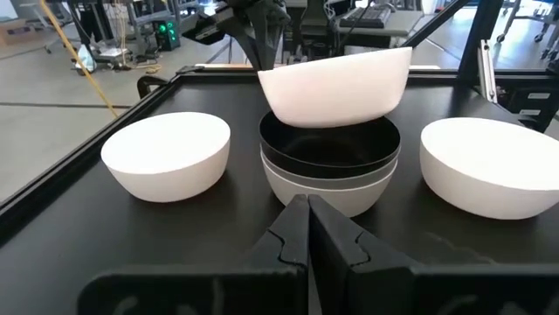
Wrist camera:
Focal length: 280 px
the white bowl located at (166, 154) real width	14 cm
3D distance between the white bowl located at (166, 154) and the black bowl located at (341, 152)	26 cm
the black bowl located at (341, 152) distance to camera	38 cm
